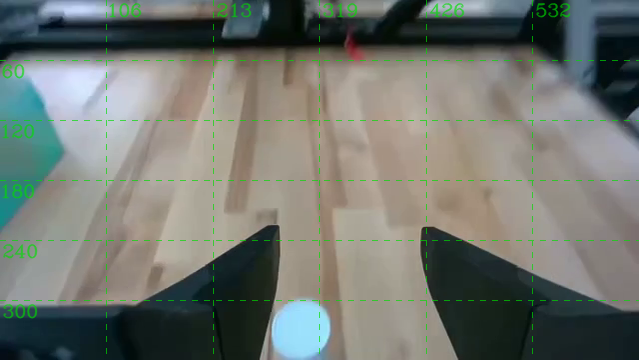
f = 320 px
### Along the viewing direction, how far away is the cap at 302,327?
Looking through the camera, the cap at 302,327 is about 140 mm away.

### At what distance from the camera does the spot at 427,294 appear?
The range from the camera to the spot at 427,294 is 216 mm.

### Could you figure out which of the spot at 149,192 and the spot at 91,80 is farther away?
Comparing how far the spot at 149,192 and the spot at 91,80 are from the camera, the farther is the spot at 91,80.

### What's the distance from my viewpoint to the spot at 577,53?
Seen from the camera, the spot at 577,53 lies at a depth of 391 mm.

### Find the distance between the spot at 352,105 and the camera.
From where the picture was taken, the spot at 352,105 is about 358 mm away.

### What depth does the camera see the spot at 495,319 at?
From where the picture was taken, the spot at 495,319 is about 67 mm away.

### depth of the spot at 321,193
The estimated depth of the spot at 321,193 from the camera is 274 mm.

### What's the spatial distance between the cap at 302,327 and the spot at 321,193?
The distance separating the cap at 302,327 and the spot at 321,193 is roughly 144 mm.

